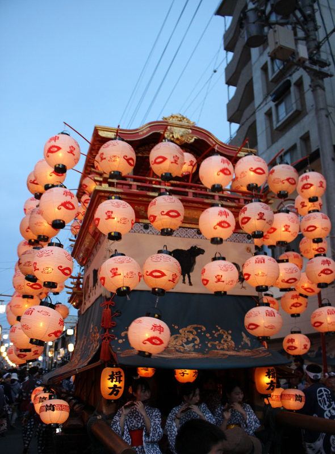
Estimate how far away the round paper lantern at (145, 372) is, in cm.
714.8
